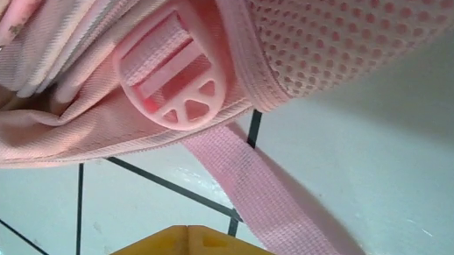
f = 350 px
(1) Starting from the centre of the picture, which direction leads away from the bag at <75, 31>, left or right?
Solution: right
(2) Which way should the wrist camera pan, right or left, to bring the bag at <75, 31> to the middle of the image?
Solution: left
